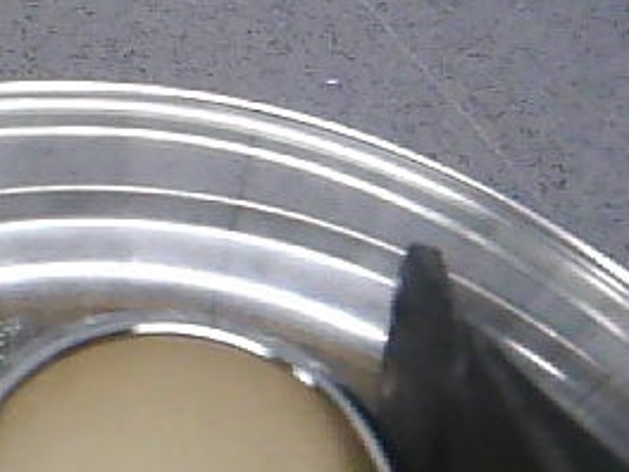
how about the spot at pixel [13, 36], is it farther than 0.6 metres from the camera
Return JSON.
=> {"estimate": false}
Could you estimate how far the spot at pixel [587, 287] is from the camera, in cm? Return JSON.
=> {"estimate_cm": 18.0}
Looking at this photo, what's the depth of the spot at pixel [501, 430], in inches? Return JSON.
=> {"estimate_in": 3.8}
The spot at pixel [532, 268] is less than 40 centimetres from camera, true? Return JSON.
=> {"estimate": true}
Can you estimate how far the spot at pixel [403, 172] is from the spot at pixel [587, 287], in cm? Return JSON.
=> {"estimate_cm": 3.3}
